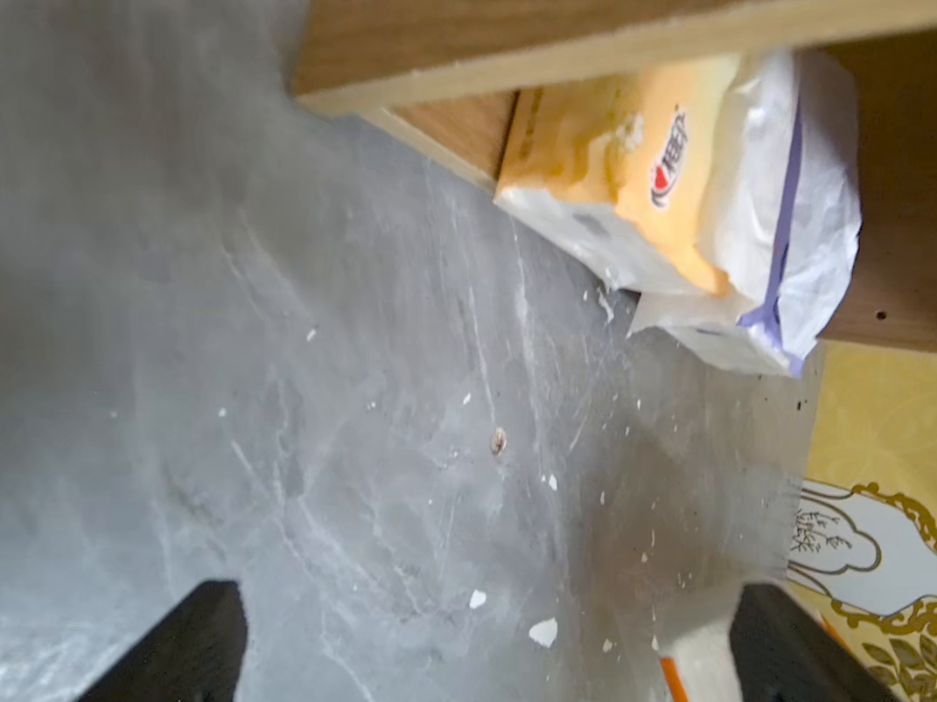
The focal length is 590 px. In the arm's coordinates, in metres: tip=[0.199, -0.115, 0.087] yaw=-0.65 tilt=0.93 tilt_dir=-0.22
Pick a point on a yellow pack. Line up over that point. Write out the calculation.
Yellow pack: at (626, 185)
Going straight down, the gripper lands at: (224, 469)
Offset right in the picture ≈ 0.086 m
Offset up in the picture ≈ 0.067 m
Picture right, in the arm's axes = (cos(yaw), sin(yaw)) = (cos(-0.65), sin(-0.65)) = (0.796, -0.605)
Picture up, in the arm's axes = (-sin(yaw), cos(yaw)) = (0.605, 0.796)
Move = offset right × picture right + offset up × picture up = 0.086 × (0.796, -0.605) + 0.067 × (0.605, 0.796) = (0.109, 0.001) m
Target = tip + move = (0.199, -0.115) + (0.109, 0.001) = (0.308, -0.114) m
Length of the move = √(0.109² + 0.001²) = 0.109 m
Already lined up (within 0.02 m)? 0.109 ≥ 0.02, so no
